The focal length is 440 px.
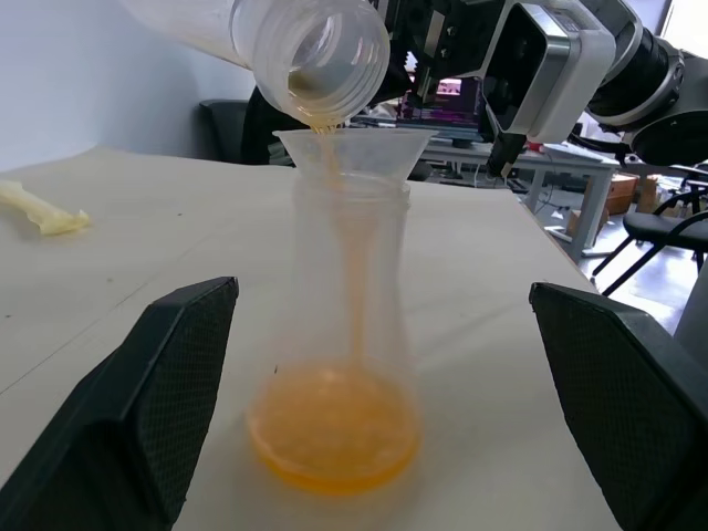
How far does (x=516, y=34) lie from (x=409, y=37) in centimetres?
4.4

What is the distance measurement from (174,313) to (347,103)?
130mm

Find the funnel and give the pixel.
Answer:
(351, 152)

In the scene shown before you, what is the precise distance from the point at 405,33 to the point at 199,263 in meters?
0.272

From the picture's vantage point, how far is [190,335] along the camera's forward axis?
72mm

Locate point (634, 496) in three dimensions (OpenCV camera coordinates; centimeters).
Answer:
(4.3, 3.5, 6.5)

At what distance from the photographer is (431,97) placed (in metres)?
0.200

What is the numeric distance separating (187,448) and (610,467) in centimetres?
6.9

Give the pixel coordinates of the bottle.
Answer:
(344, 322)

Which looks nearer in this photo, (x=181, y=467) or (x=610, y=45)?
(x=181, y=467)

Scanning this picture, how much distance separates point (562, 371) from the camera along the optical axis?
8.7 cm

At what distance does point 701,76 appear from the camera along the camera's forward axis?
27.8 centimetres

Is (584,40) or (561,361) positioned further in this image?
(584,40)

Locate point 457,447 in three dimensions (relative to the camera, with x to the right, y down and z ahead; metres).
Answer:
(0.051, 0.088, 0.211)

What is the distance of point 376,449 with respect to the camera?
8.08 inches

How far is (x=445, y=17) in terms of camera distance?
182 millimetres

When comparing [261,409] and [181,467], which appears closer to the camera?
[181,467]

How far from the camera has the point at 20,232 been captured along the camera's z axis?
414 mm

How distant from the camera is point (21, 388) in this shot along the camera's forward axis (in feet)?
0.751
